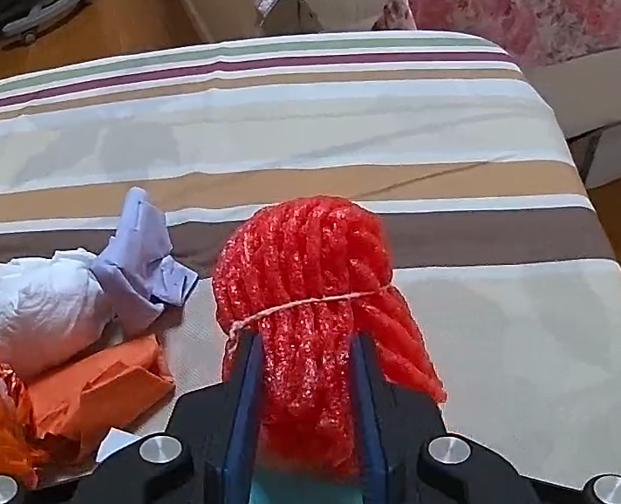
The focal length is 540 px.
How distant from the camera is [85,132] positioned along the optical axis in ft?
0.91

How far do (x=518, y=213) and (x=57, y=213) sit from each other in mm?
209

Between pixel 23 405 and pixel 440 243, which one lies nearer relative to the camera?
pixel 23 405

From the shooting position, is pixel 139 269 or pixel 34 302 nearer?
pixel 34 302

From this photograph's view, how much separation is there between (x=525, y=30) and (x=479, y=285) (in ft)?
1.86

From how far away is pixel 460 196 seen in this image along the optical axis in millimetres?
223

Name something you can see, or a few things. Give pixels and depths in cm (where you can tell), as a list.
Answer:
- red foam net (311, 316)
- white wad (41, 303): 15.7 cm

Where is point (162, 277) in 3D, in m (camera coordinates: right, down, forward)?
(-0.054, 0.010, 0.192)

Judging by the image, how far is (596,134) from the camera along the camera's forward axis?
3.029 feet

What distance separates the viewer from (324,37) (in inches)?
12.84

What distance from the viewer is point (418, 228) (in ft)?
0.70

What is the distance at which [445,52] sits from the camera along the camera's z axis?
308 mm

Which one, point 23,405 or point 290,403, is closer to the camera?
point 290,403

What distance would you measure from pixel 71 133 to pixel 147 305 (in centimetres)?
15.8

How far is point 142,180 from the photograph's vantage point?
244 millimetres

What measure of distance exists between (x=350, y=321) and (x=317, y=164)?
131mm

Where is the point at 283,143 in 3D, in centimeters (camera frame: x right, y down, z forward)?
(-1.3, -5.2, 25.3)

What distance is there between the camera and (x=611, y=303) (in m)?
0.18
